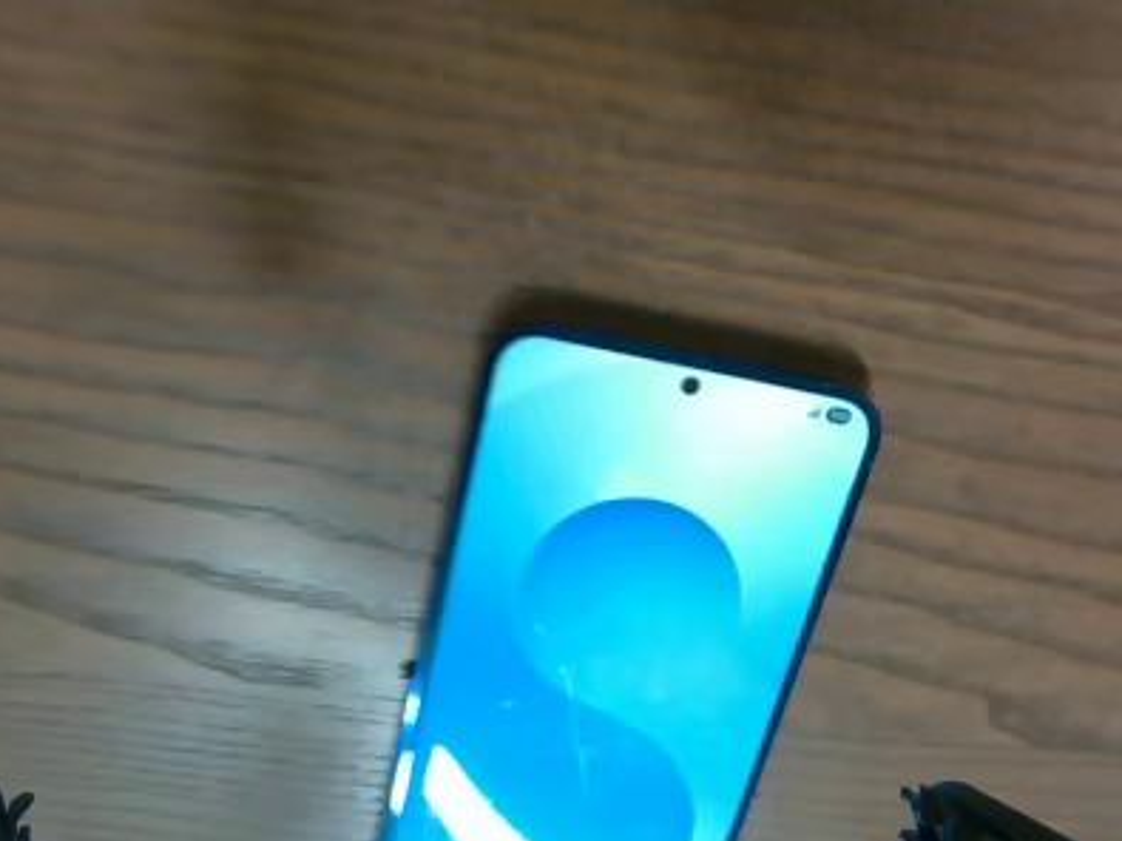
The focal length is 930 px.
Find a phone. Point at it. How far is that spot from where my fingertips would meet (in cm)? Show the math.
Where the fingertips would meet: at (440, 839), depth ≈ 9.5 cm
Phone: at (666, 467), depth ≈ 17.2 cm
Ahead = object depth - fingertip depth = 17.2 - 9.5 = 7.7 cm
Right of the fingertips ≈ 4.1 cm
Down from the fingertips ≈ -4.2 cm
Distance = √(ahead² + right² + down²) = √(7.7² + 4.1² + (-4.2)²) = 9.7 cm
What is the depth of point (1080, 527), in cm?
18.6
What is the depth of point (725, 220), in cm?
16.7
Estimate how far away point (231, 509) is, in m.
0.18
